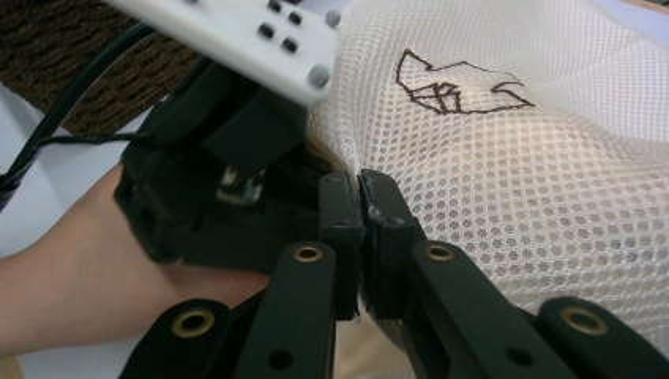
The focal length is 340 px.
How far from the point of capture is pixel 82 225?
0.14 meters

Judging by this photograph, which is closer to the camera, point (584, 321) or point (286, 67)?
point (584, 321)

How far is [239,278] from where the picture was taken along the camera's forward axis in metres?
0.15

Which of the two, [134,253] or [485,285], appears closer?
[485,285]

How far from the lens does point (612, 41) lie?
0.24 m

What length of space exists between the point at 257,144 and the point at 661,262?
125 mm

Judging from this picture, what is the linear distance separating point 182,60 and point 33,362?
25.0 centimetres

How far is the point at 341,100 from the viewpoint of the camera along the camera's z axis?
164 millimetres

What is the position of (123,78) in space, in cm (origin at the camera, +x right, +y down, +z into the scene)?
(-17.4, -9.2, 28.2)

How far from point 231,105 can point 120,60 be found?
0.23 metres

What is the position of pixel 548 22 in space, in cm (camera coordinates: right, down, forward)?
(15.6, -12.1, 24.8)

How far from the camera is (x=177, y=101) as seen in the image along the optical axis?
0.356 feet

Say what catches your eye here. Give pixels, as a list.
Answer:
- small brown embroidered logo [453, 84]

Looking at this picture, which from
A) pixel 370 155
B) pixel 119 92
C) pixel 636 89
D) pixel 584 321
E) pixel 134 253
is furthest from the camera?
pixel 119 92

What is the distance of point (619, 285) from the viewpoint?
10.0 centimetres

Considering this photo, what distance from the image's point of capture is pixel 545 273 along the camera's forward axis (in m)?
0.10

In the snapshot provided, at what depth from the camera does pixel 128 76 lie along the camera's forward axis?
28.4 centimetres

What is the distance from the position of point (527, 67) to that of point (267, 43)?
22.0 cm
